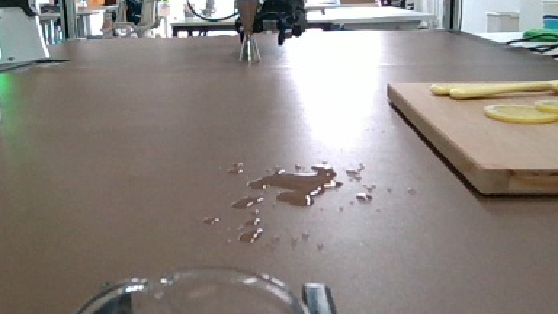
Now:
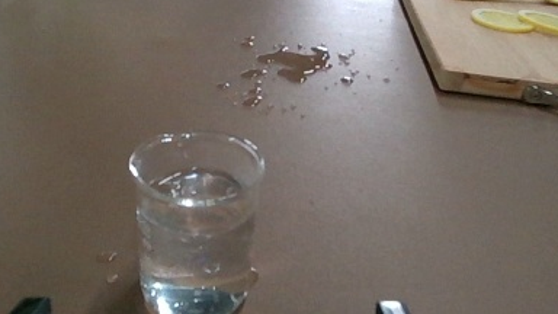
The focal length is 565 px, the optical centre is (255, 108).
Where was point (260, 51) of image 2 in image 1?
[252, 177]
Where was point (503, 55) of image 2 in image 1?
[541, 146]
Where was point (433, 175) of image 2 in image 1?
[521, 303]
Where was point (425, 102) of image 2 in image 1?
[468, 211]
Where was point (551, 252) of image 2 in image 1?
out of view
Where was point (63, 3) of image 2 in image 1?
[15, 151]
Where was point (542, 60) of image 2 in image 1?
out of view
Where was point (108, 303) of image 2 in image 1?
out of view
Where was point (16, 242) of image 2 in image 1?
out of view
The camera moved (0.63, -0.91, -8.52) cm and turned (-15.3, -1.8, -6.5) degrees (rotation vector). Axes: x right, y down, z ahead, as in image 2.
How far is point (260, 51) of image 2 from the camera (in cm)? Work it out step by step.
Same point in image 1: (252, 177)
Lens distortion: small
Corrected for the turn = (252, 177) rotated by (15.3, 1.8, 6.5) degrees = (271, 26)
Shift in y = 26 - 51 = -25 px
Pixels from centre = 26 - 108 = -82 px
Depth = (focal length * move down - pixels from centre * move ahead) / shift = (565 * (-0.91) - (-82) * (-8.52)) / (-25) = (-514.15 - 698.64) / (-25) = -1212.79 / (-25) = 48.5 cm
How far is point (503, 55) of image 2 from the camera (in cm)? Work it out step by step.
Same point in image 1: (541, 146)
Lens distortion: small
Corrected for the turn = (541, 146) rotated by (15.3, 1.8, 6.5) degrees = (569, 28)
Shift in x = 569 - 503 = 66 px
Pixels from centre = 569 - 255 = 314 px
Depth = (focal length * move right - pixels from centre * move ahead) / shift = (565 * 0.63 - 314 * (-8.52)) / 66 = (355.95 - (-2675.28)) / 66 = 3031.23 / 66 = 45.9 cm
